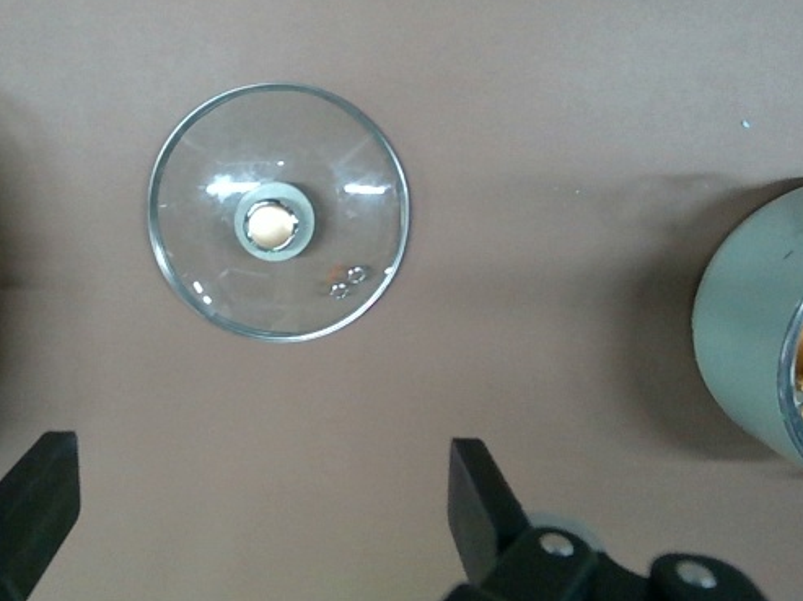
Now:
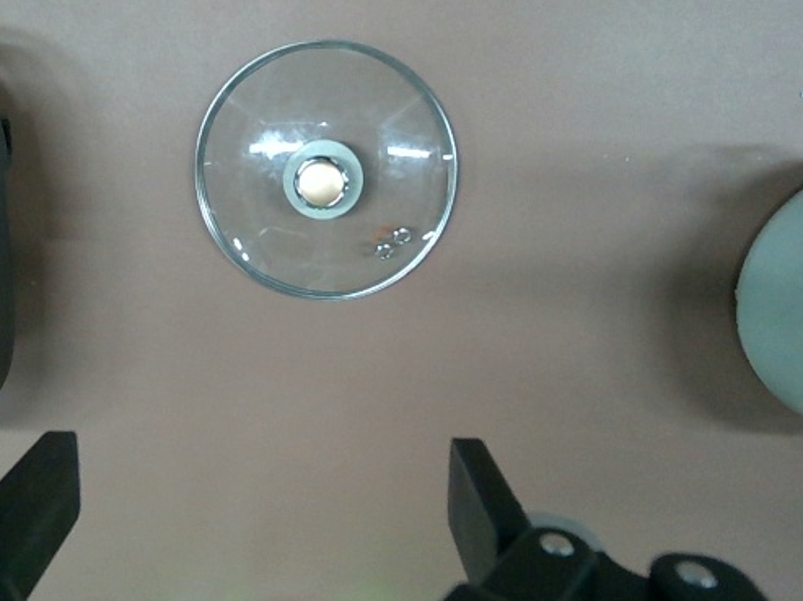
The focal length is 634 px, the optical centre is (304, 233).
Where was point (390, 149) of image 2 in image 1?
[342, 187]
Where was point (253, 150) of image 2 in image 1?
[205, 193]
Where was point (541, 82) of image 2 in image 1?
[488, 117]
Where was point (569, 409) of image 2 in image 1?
[534, 443]
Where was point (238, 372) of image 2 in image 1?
[199, 416]
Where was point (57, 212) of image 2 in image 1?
[12, 261]
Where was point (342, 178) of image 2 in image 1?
[292, 220]
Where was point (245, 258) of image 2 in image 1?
[206, 300]
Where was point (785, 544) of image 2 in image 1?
[759, 574]
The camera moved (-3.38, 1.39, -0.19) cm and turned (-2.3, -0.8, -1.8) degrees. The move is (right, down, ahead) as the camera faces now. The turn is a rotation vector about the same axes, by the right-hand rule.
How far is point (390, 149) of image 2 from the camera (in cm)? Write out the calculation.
Same point in image 1: (342, 187)
Lens distortion: small
With the camera's turn undone = (342, 187) rotated by (2.3, 0.8, 1.8) degrees = (353, 163)
Disparity in x = 353 - 390 = -37 px
Pixels from centre = 353 - 304 = 49 px
Depth = (focal length * move right - pixels from centre * move ahead) / disparity = (634 * (-3.38) - 49 * (-0.19)) / (-37) = (-2142.92 - (-9.31)) / (-37) = -2133.61 / (-37) = 57.7 cm
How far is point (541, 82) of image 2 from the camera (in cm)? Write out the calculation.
Same point in image 1: (488, 117)
Lens distortion: small
With the camera's turn undone = (488, 117) rotated by (2.3, 0.8, 1.8) degrees = (503, 96)
Disparity in x = 503 - 541 = -38 px
Pixels from centre = 503 - 304 = 199 px
Depth = (focal length * move right - pixels from centre * move ahead) / disparity = (634 * (-3.38) - 199 * (-0.19)) / (-38) = (-2142.92 - (-37.81)) / (-38) = -2105.11 / (-38) = 55.4 cm
